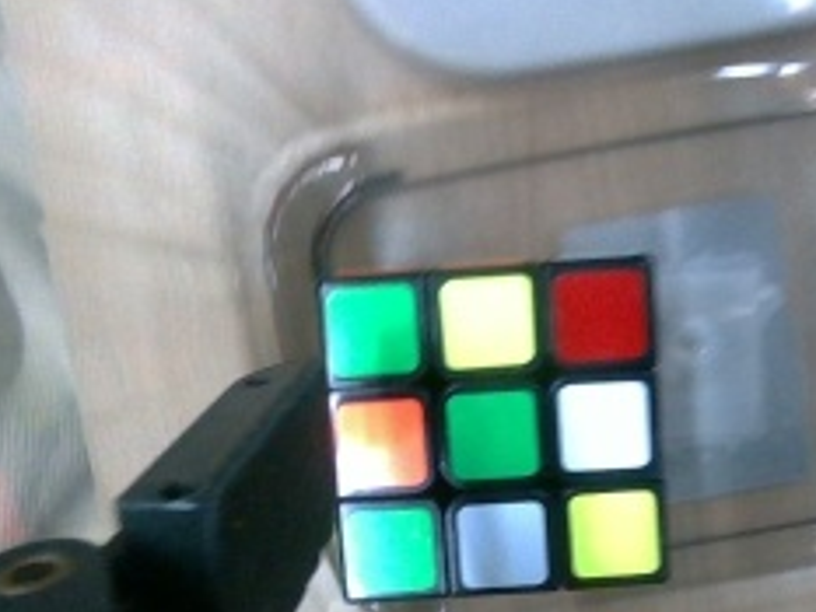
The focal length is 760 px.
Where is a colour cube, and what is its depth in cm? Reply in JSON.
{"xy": [488, 361], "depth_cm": 12.6}
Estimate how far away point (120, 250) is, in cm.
18.1
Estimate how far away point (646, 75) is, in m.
0.177
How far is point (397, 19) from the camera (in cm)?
17.5
